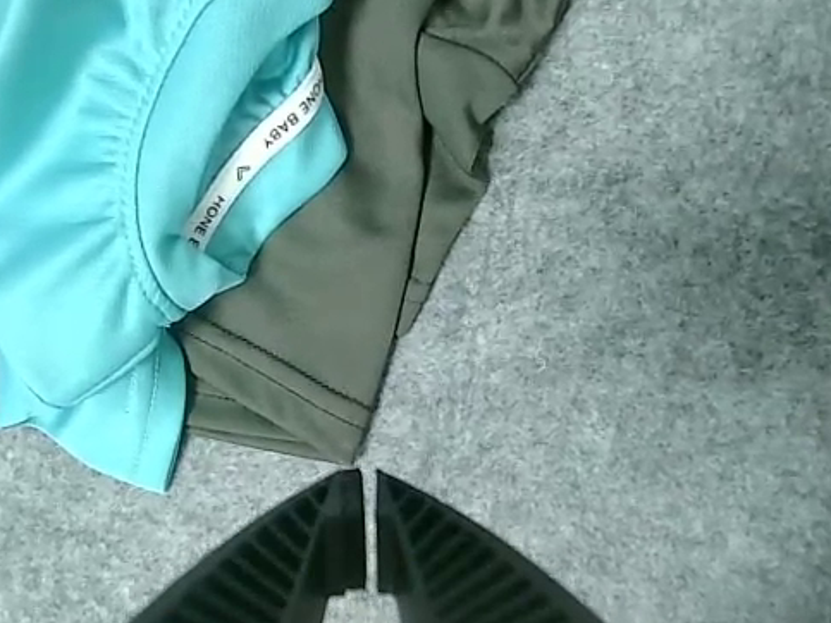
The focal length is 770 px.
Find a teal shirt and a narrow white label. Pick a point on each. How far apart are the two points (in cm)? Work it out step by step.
Teal shirt: at (145, 124), depth ≈ 20.5 cm
Narrow white label: at (291, 117), depth ≈ 22.2 cm
Gap in the image plane ≈ 3.7 cm
Depth gap = 22.2 - 20.5 = 1.7 cm
Distance = sqrt(gap in the image plane^2 + depth gap^2) = sqrt(3.7^2 + 1.7^2) = 4.1 cm
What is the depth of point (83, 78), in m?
0.206
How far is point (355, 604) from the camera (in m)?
0.250
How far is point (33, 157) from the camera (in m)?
0.216
